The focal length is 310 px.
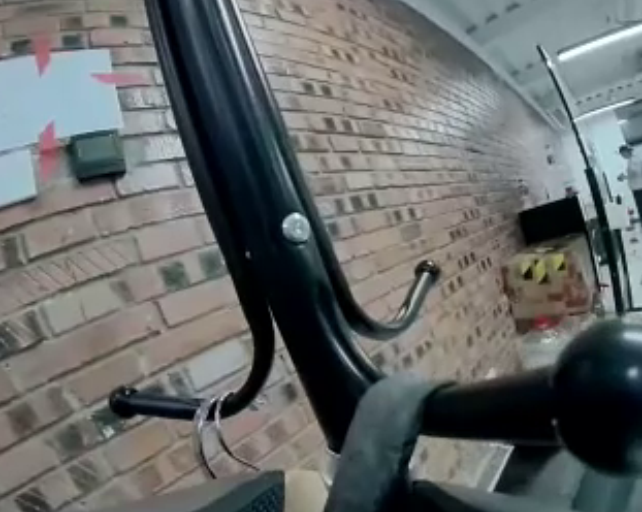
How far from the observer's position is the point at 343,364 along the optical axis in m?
0.137

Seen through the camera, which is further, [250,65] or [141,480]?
[141,480]

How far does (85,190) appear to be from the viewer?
471mm

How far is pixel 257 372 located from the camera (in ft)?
0.496

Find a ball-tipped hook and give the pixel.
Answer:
[632, 393]

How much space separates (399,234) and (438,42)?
1544 millimetres

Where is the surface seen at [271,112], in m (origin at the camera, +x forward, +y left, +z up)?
(0.148, 0.024, 0.069)

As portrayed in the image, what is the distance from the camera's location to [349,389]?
13.6 cm

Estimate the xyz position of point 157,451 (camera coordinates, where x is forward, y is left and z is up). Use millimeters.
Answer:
(415, 275, -301)

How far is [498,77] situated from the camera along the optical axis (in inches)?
99.43

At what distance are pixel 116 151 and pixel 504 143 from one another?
90.14 inches

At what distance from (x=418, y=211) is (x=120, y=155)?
2.814 feet

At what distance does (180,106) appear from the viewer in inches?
6.23

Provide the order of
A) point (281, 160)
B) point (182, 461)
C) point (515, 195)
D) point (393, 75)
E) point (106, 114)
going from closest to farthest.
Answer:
point (281, 160) < point (182, 461) < point (106, 114) < point (393, 75) < point (515, 195)

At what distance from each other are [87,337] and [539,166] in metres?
2.976

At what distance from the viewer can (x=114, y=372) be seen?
42.1cm

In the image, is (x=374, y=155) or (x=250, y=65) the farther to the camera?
(x=374, y=155)

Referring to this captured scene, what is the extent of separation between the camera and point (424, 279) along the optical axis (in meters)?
0.230
